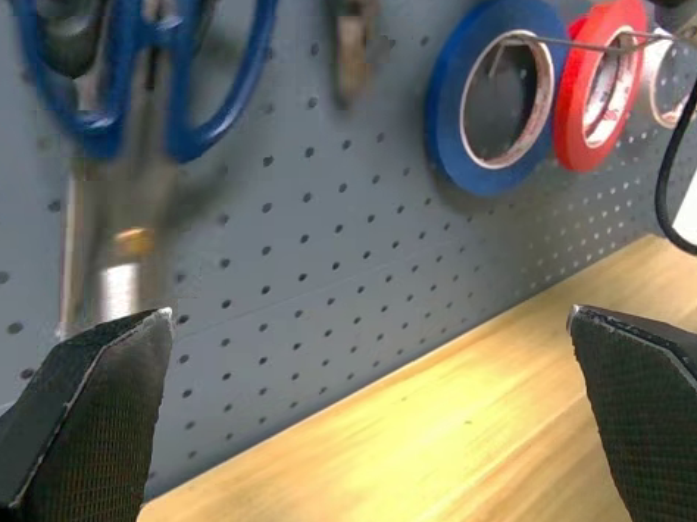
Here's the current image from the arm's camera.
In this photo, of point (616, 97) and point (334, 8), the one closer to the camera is point (334, 8).
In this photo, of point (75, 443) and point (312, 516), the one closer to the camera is point (75, 443).
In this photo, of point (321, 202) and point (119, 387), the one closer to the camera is point (119, 387).
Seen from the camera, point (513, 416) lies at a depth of 392 mm.
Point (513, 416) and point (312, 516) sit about 156 mm from each other.
